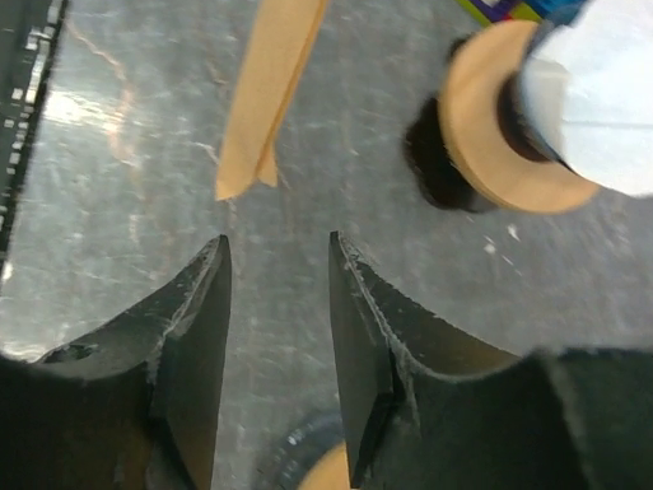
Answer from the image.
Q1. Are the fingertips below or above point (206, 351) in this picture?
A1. above

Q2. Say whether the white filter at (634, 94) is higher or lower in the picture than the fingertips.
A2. higher

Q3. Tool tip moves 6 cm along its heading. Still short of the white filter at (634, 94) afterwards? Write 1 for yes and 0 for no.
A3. 1

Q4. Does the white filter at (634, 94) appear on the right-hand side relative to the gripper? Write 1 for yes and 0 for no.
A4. 1

